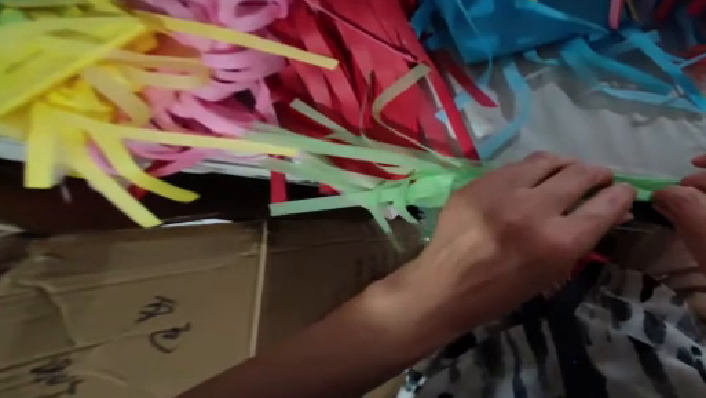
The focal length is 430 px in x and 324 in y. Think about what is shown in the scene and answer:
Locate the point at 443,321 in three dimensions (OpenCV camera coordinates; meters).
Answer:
(0.044, 0.083, 0.236)

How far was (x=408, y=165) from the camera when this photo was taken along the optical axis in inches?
11.58

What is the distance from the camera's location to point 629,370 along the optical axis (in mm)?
328

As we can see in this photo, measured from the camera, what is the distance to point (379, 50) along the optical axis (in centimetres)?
30.5

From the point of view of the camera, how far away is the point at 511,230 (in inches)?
7.93

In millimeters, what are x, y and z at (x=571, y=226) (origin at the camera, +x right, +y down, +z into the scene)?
(97, 21, 193)

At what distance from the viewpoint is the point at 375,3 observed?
28.9cm

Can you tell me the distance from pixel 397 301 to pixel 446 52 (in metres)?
0.213

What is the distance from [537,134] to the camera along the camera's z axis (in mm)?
281

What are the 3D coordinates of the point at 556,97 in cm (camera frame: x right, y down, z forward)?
(12.9, -9.3, 27.5)

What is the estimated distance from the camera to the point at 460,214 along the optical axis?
224mm

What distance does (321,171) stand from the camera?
32.3cm

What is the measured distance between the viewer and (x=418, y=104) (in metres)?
0.302
